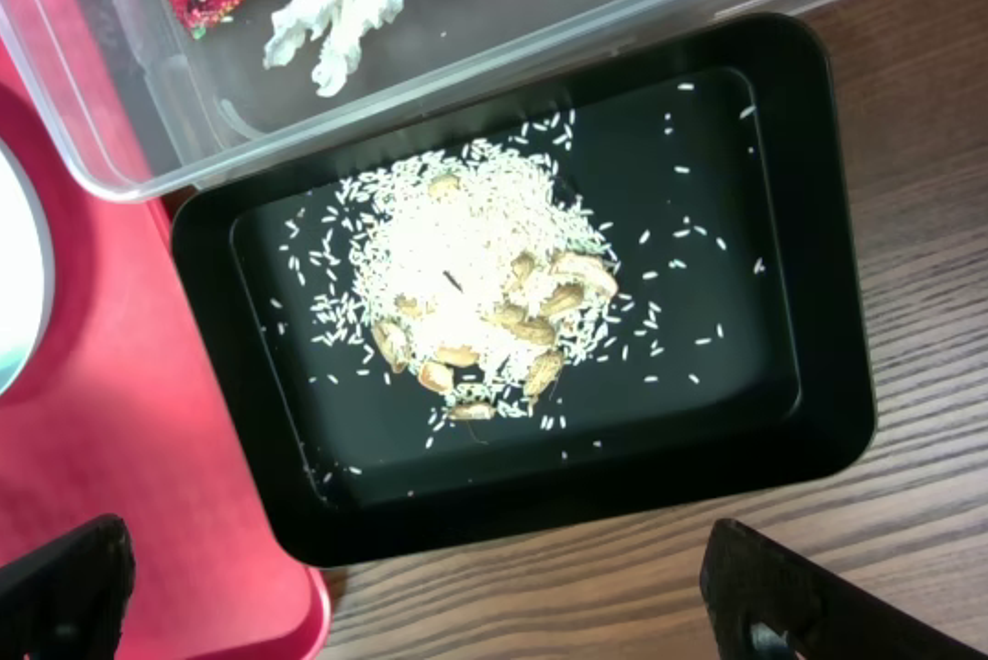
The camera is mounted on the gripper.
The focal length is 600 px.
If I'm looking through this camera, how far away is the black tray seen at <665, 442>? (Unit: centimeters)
around 28.8cm
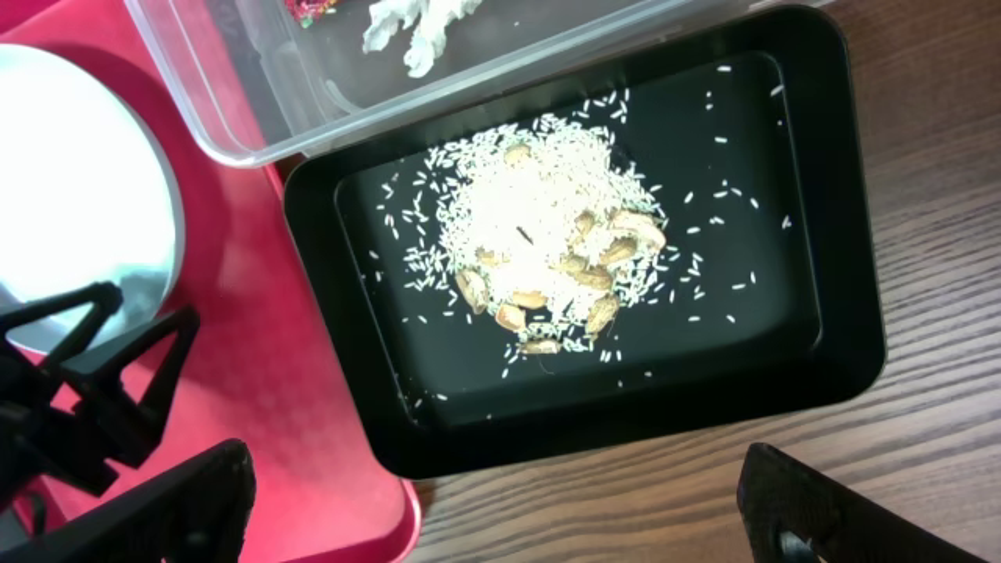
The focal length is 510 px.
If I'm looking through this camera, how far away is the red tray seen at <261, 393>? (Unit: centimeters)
around 33.1cm
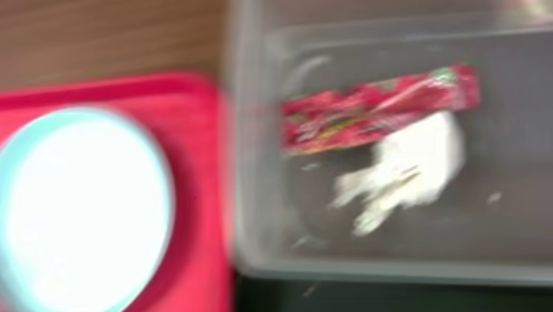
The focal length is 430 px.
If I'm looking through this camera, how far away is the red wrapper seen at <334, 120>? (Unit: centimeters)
around 31.4cm
